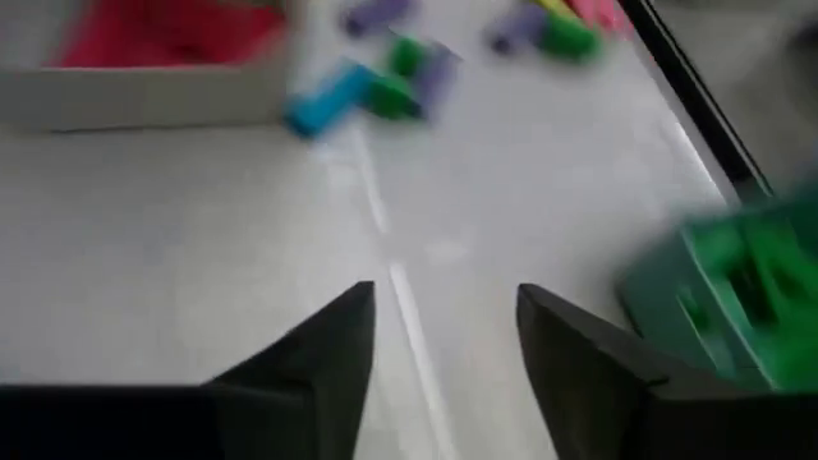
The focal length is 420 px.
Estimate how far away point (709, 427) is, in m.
0.05
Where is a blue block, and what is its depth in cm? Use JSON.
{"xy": [316, 110], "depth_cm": 29.8}
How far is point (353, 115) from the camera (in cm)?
32.3
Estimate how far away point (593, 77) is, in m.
0.41
